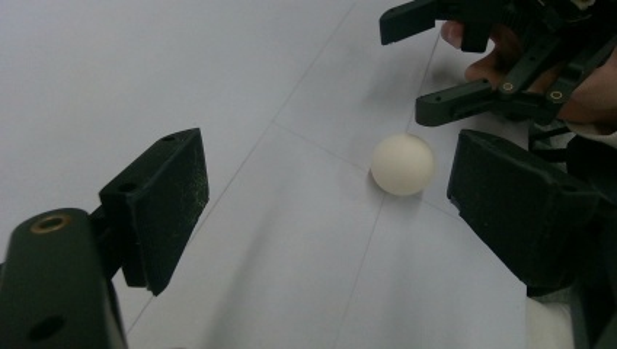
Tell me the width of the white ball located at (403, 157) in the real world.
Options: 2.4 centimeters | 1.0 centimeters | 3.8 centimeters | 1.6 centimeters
3.8 centimeters
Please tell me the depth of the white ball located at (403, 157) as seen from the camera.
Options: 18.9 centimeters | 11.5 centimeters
18.9 centimeters
